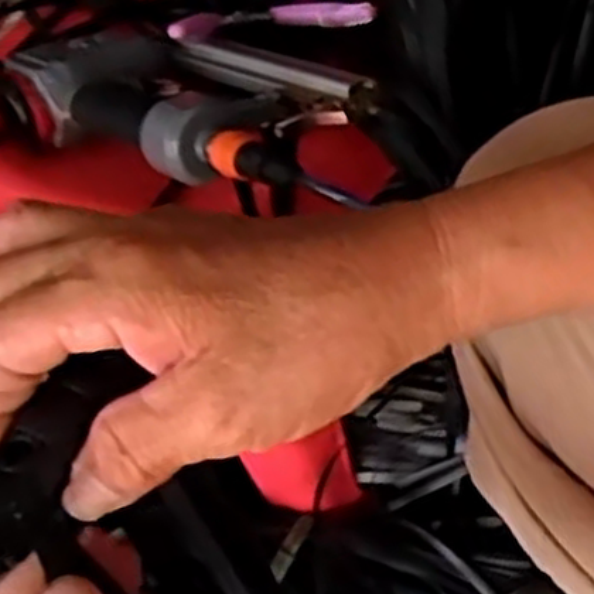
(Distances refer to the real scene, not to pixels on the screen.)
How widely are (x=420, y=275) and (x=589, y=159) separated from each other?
0.233 ft

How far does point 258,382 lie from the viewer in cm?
25.5

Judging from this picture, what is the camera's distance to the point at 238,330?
254mm

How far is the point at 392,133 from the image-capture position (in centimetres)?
66.3

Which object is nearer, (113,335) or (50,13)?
(113,335)

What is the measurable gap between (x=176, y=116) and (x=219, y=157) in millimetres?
45

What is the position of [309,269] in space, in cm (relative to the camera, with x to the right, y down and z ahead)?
(0.3, -0.7, 25.7)

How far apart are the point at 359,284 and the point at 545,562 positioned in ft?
0.854

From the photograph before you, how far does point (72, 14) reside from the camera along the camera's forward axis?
818mm

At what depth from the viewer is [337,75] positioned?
63.4 cm

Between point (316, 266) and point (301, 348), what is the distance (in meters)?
0.022

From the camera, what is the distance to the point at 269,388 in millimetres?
256

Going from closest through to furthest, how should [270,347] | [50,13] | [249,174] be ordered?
[270,347] → [249,174] → [50,13]

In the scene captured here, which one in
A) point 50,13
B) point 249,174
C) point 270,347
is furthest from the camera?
point 50,13

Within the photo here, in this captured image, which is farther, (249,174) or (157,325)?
(249,174)

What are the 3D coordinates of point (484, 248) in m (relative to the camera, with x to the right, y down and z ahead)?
(0.051, -0.013, 0.266)

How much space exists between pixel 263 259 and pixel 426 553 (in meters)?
0.540

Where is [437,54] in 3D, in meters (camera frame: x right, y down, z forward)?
(0.095, -0.165, 0.663)

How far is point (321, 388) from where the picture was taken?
259 mm

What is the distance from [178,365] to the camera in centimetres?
26.6

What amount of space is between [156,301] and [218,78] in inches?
18.76

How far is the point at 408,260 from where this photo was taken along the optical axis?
0.262m

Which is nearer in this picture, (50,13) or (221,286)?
(221,286)
